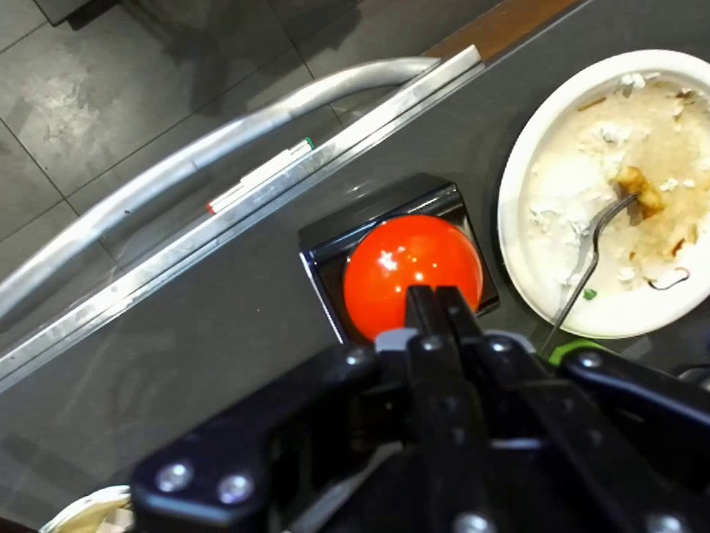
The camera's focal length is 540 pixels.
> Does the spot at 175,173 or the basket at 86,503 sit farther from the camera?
spot at 175,173
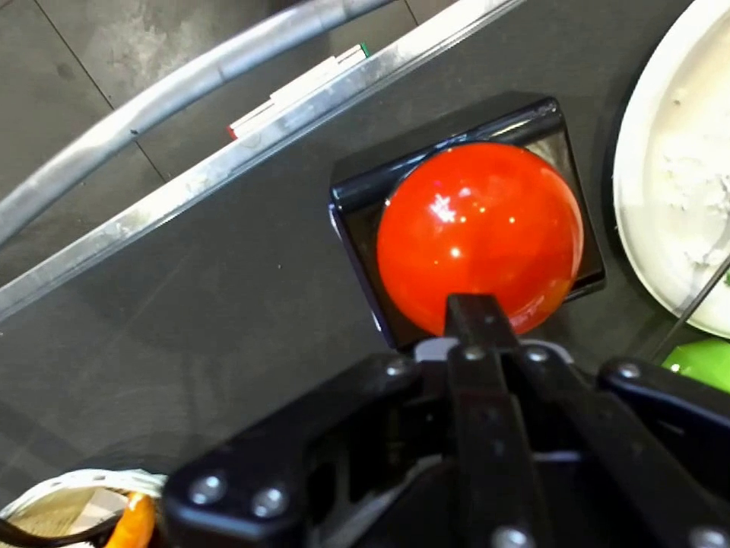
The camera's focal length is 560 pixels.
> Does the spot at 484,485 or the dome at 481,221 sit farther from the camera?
dome at 481,221
